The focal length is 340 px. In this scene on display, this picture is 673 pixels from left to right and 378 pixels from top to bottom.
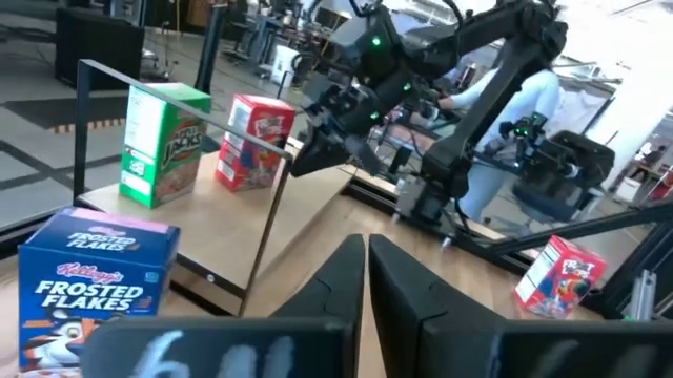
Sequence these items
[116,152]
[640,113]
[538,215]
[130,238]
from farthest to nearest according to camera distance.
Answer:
[640,113]
[538,215]
[116,152]
[130,238]

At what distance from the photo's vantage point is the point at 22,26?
302.5 cm

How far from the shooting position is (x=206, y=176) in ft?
1.52

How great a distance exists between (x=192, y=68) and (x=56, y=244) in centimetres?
439.5

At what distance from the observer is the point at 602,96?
3758 mm

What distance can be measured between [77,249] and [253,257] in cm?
17.8

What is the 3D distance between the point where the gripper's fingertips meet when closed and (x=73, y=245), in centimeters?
17.5

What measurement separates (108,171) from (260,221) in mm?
1979

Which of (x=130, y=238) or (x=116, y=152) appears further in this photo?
(x=116, y=152)

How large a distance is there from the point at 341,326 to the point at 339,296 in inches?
1.22

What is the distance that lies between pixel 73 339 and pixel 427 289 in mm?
240

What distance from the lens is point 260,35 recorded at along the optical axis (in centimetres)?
443.4

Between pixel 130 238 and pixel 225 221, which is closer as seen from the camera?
pixel 130 238

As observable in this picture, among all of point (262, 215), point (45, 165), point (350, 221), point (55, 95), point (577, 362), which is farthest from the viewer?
point (55, 95)

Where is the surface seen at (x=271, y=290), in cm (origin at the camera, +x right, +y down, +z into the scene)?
(-7.6, 11.1, 38.4)

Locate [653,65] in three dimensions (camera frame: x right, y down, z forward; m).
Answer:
(3.232, -1.297, 3.466)

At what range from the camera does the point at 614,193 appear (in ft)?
12.49

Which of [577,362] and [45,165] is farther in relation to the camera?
[45,165]

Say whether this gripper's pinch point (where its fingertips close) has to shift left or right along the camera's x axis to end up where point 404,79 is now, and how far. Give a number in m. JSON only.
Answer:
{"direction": "right", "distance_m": 0.078}

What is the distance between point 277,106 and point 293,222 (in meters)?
0.15

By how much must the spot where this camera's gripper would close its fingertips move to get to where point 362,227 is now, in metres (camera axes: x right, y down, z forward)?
(0.031, 0.043, 0.487)

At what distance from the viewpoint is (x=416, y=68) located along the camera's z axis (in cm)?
45.3

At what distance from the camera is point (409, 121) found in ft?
5.59

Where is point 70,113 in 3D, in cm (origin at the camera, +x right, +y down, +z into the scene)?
(-189.2, -55.1, 238.0)

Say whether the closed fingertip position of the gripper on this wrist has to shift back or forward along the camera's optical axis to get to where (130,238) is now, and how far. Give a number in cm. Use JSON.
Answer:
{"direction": "forward", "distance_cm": 9.5}

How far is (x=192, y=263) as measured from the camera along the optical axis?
316 mm

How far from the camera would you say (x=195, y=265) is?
12.41 inches
